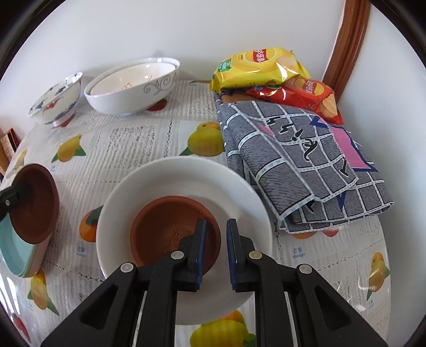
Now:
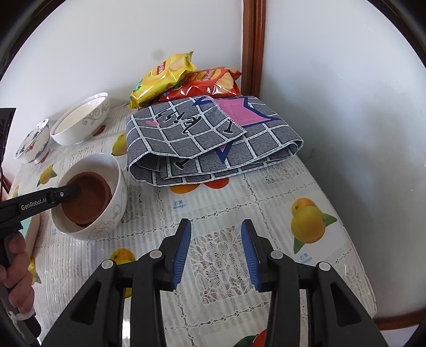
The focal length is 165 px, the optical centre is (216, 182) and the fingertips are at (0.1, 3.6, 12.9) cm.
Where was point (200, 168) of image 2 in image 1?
[325, 213]
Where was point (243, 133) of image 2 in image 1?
[356, 180]
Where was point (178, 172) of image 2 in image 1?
[310, 217]
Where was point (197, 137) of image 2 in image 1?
[320, 171]
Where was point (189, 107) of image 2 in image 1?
[306, 125]
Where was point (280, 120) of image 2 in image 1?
[378, 173]
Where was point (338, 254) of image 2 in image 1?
[383, 302]
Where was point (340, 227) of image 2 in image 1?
[389, 280]
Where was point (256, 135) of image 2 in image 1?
[364, 185]
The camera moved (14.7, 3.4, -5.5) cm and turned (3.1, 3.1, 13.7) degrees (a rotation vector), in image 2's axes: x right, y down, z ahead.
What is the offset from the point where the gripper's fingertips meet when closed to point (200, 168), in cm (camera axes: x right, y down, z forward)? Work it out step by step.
Match in image 1: (325, 213)
Lens distortion: too large to triangulate
Estimated depth ≈ 22.0 cm
Right of the camera = (x − centre x) × depth ÷ focal length = (200 − 216) × 22.0 ÷ 165 = -2.1 cm
Down from the camera = (y − centre y) × depth ÷ focal length = (168 − 182) × 22.0 ÷ 165 = -1.9 cm
Offset = (right, down, depth) − fingertips = (-2.1, -1.9, 22.0) − (0.1, 3.6, 12.9) = (-2.2, -5.5, 9.1) cm
Between the fingers? no
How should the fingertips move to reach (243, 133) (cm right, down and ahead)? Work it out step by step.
Match in image 1: (356, 180)
Lens distortion: too large to triangulate
Estimated depth ≈ 23.9 cm
Right of the camera ≈ 4.1 cm
Down from the camera ≈ -7.3 cm
Offset = (right, down, depth) − fingertips = (4.1, -7.3, 23.9) − (0.1, 3.6, 12.9) = (4.0, -10.9, 11.0) cm
Between the fingers? no
